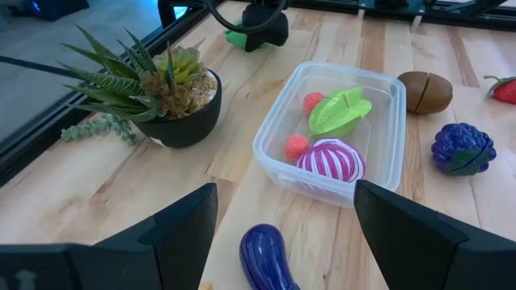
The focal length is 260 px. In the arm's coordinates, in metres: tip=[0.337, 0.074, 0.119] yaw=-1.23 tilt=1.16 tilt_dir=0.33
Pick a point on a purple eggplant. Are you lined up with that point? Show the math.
Purple eggplant: pixel (266, 258)
Spot straight below the gripper: (274, 280)
Gap right in the image ≈ -0.006 m
Gap up in the image ≈ 0.014 m
Image right, in the arm's axes = (cos(yaw), sin(yaw)) = (cos(-1.23), sin(-1.23)) = (0.334, -0.942)
Image up, in the arm's axes = (-sin(yaw), cos(yaw)) = (0.942, 0.334)
Move = gap right × image right + gap up × image up = -0.006 × (0.334, -0.942) + 0.014 × (0.942, 0.334) = (0.011, 0.010) m
Goal = tip + move = (0.337, 0.074) + (0.011, 0.010) = (0.348, 0.084) m
Distance to move = √(0.011² + 0.010²) = 0.015 m
Lined up (within 0.02 m)? 0.015 < 0.02, so yes
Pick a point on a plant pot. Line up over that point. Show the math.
Plant pot: pixel (181, 121)
Spot straight below the gripper: (274, 280)
Gap right in the image ≈ -0.084 m
Gap up in the image ≈ 0.129 m
Image right, in the arm's axes = (cos(yaw), sin(yaw)) = (cos(-1.23), sin(-1.23)) = (0.334, -0.942)
Image up, in the arm's axes = (-sin(yaw), cos(yaw)) = (0.942, 0.334)
Move = gap right × image right + gap up × image up = -0.084 × (0.334, -0.942) + 0.129 × (0.942, 0.334) = (0.093, 0.122) m
Goal = tip + move = (0.337, 0.074) + (0.093, 0.122) = (0.430, 0.196) m
Distance to move = √(0.093² + 0.122²) = 0.153 m
Lined up to begin with (within 0.02 m)? 0.153 ≥ 0.02, so no
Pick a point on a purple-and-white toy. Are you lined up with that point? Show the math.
Purple-and-white toy: pixel (330, 159)
Spot straight below the gripper: (274, 280)
Gap right in the image ≈ 0.051 m
Gap up in the image ≈ 0.090 m
Image right, in the arm's axes = (cos(yaw), sin(yaw)) = (cos(-1.23), sin(-1.23)) = (0.334, -0.942)
Image up, in the arm's axes = (-sin(yaw), cos(yaw)) = (0.942, 0.334)
Move = gap right × image right + gap up × image up = 0.051 × (0.334, -0.942) + 0.090 × (0.942, 0.334) = (0.102, -0.018) m
Goal = tip + move = (0.337, 0.074) + (0.102, -0.018) = (0.439, 0.056) m
Distance to move = √(0.102² + (-0.018)²) = 0.104 m
Lined up (within 0.02 m)? 0.104 ≥ 0.02, so no
